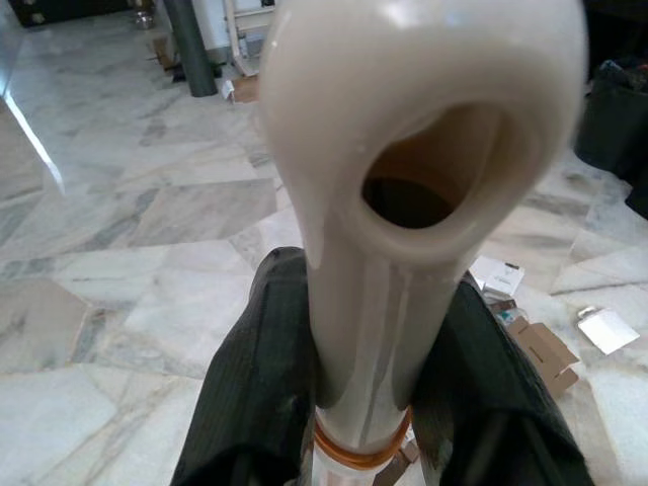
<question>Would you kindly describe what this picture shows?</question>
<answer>A glossy, pale beige object with a rounded top and a hole in it stands between two dark gripper fingers, above a marble-like floor with some small boxes on it.</answer>
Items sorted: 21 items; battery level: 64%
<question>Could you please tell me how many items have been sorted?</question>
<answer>21 items.</answer>
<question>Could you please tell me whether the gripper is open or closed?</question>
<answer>It looks partly open, around an object.</answer>
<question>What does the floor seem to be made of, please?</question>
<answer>Marble or similar polished stone.</answer>
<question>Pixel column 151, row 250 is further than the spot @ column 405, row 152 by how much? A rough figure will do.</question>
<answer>109 centimeters</answer>
